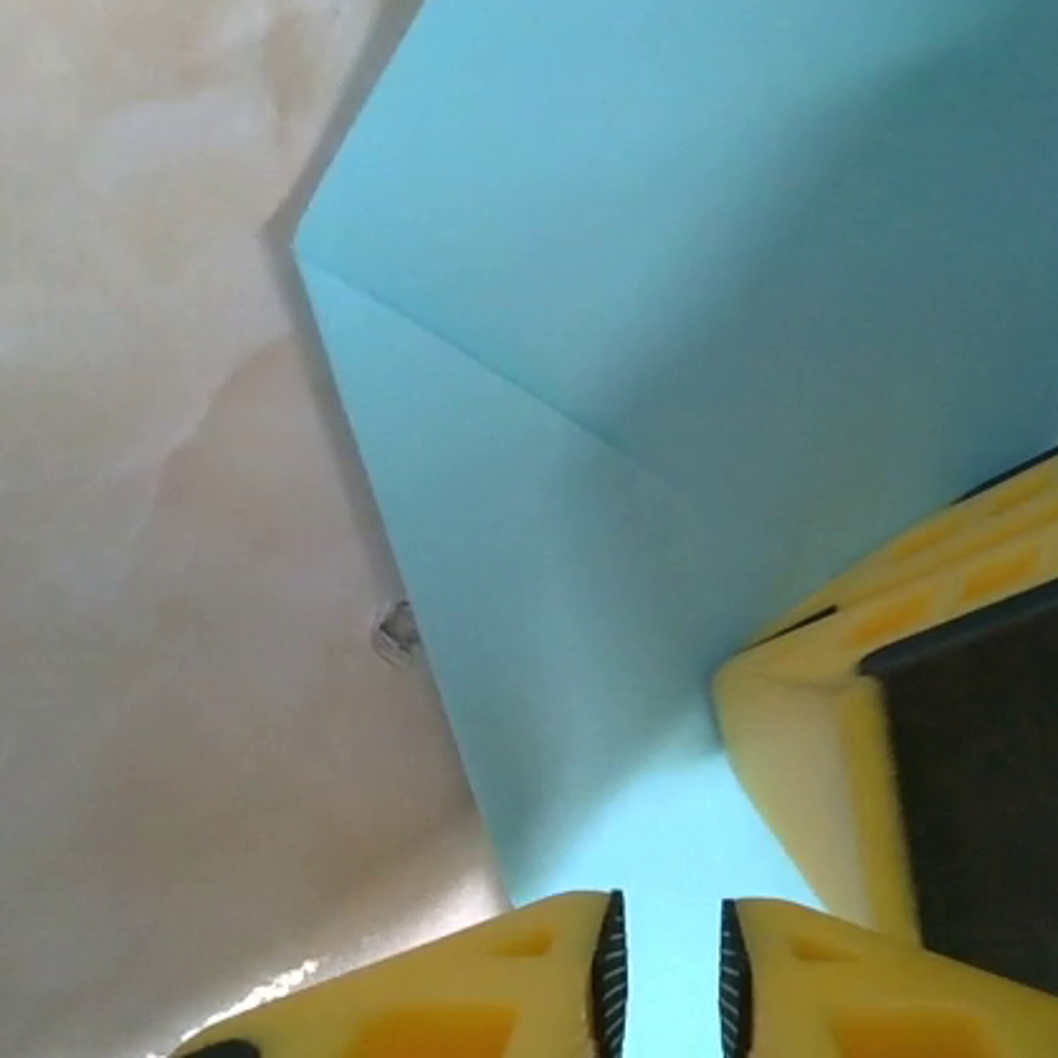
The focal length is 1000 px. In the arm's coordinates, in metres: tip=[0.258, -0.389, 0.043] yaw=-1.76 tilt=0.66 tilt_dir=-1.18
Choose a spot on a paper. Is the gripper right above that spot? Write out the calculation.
Paper: at (702, 267)
Going straight down, the gripper lands at: (551, 853)
Gap right in the image ≈ 0.018 m
Gap up in the image ≈ 0.069 m
Image right, in the arm's axes = (cos(yaw), sin(yaw)) = (cos(-1.76), sin(-1.76)) = (-0.188, -0.982)
Image up, in the arm's axes = (-sin(yaw), cos(yaw)) = (0.982, -0.188)
Move = gap right × image right + gap up × image up = 0.018 × (-0.188, -0.982) + 0.069 × (0.982, -0.188) = (0.064, -0.031) m
Goal = tip + move = (0.258, -0.389) + (0.064, -0.031) = (0.322, -0.420) m
Distance to move = √(0.064² + (-0.031)²) = 0.071 m
Lined up (within 0.02 m)? 0.071 ≥ 0.02, so no
